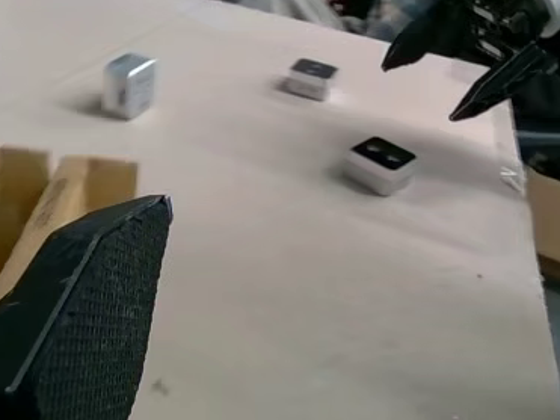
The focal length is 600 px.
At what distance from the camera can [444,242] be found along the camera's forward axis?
0.374 m

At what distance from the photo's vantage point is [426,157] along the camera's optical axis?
1.536ft

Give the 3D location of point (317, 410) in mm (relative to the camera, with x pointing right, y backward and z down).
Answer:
(16, -255, 84)

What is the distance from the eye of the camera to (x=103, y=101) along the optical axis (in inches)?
18.47

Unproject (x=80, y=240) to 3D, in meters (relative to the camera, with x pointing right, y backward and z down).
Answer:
(-0.025, -0.079, 0.004)

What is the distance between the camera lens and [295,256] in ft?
1.121

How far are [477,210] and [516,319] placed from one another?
0.352ft

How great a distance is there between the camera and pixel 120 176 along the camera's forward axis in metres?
0.308

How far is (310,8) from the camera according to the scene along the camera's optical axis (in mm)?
837

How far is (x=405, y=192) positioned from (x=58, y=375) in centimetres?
37.3

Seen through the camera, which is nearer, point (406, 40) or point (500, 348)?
point (500, 348)

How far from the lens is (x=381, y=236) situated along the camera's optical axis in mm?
370

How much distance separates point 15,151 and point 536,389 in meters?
0.276

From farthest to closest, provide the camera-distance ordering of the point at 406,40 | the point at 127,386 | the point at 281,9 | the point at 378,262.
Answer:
the point at 281,9
the point at 406,40
the point at 378,262
the point at 127,386

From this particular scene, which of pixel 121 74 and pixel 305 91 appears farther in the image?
pixel 305 91

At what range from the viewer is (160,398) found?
24.9 cm

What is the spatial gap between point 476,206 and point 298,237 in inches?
5.60

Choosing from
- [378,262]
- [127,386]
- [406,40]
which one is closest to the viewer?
[127,386]

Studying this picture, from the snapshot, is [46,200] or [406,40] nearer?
[46,200]

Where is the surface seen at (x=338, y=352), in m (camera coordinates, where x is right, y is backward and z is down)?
(0.028, -0.284, 0.067)

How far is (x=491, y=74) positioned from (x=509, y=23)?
3.7 cm

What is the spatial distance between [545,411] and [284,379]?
12.0 cm

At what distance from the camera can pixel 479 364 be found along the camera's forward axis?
0.949 feet
